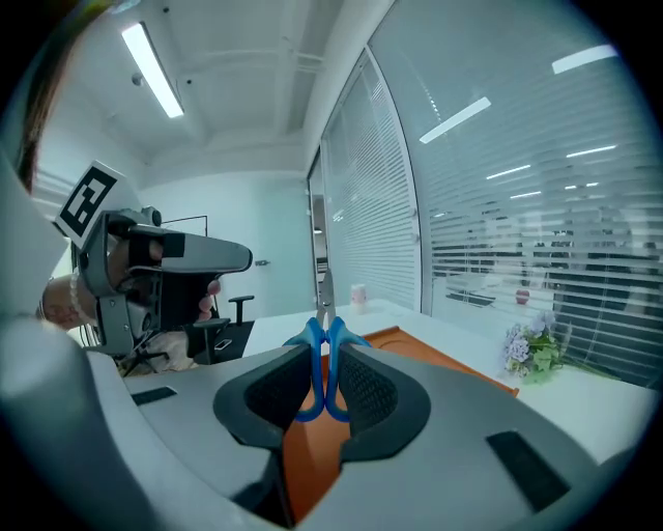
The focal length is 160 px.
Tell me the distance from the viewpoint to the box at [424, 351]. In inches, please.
8.8 in
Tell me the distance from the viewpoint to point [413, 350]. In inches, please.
9.1 in
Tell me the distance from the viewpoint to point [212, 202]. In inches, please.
76.2 in
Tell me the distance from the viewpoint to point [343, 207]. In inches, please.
46.0 in
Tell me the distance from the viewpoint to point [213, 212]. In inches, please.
76.8 in
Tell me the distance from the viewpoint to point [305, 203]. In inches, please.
90.8 in
